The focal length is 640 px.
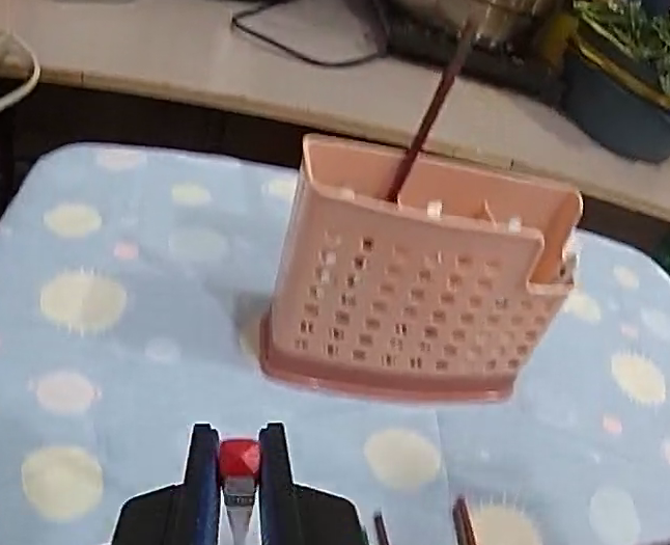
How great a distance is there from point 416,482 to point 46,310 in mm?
267

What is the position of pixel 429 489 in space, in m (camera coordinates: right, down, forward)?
(0.061, 0.132, 0.374)

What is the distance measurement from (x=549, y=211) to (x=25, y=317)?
35.9 centimetres

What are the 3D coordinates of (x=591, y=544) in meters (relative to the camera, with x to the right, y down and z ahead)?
(0.173, 0.173, 0.366)

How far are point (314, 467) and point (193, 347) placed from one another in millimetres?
116

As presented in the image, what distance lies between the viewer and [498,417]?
0.433 m

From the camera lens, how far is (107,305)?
0.418 meters

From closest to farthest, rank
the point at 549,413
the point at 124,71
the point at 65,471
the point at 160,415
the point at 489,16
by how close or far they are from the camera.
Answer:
the point at 65,471 < the point at 160,415 < the point at 549,413 < the point at 124,71 < the point at 489,16

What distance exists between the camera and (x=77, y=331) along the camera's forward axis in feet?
1.290

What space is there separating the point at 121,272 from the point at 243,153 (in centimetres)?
29.4

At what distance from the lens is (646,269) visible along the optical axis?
671mm

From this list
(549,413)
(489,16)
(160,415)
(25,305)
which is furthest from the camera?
(489,16)

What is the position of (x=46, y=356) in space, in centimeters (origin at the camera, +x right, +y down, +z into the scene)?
(-18.0, 5.3, 37.0)

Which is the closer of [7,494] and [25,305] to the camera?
[7,494]

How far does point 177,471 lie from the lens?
0.339 metres

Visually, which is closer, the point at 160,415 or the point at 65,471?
the point at 65,471

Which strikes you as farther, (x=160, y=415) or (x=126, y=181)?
(x=126, y=181)

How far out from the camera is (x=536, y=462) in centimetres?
40.8

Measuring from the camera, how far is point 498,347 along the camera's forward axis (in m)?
0.418

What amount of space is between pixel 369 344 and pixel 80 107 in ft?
1.610

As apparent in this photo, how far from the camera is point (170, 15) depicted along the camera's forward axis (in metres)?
0.764

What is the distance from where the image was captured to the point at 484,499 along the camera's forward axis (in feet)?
1.235

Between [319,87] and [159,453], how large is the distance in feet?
1.566
